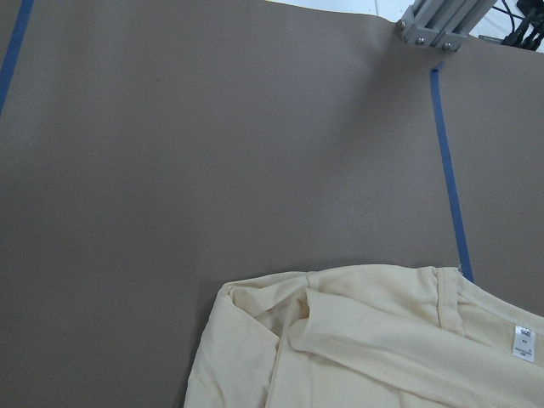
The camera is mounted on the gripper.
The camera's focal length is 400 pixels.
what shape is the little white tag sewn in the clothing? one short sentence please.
it's rectangular.
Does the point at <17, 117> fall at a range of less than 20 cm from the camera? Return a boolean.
false
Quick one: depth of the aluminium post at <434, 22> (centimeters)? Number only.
40.0
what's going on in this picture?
a cream-coloured garment with a small white label lies on a brownish-grey tabletop marked with blue strips, with part of a metal frame at the top right.
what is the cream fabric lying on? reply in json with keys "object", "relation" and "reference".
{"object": "cream fabric", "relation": "on", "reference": "brownish-grey tabletop"}
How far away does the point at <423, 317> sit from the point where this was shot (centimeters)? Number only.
31.8
